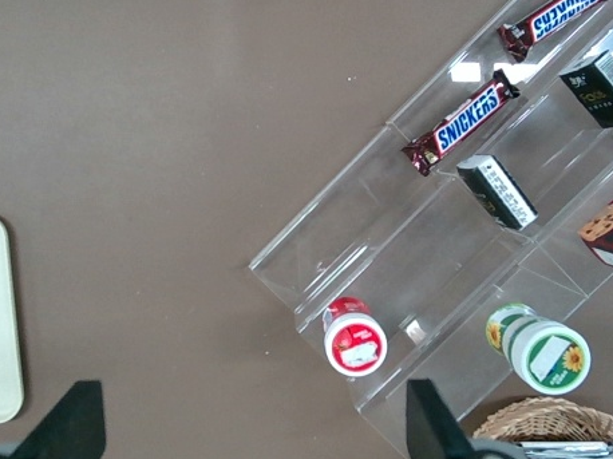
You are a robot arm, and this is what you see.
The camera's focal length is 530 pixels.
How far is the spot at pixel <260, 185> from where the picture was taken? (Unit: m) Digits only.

0.604

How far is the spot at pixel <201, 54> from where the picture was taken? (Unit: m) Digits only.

0.583

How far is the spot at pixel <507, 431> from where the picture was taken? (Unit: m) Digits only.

0.648

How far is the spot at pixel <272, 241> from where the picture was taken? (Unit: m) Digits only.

0.611

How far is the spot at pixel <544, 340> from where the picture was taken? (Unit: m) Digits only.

0.394

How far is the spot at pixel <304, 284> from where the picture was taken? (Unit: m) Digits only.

0.619

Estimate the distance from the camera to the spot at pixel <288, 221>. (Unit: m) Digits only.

0.611

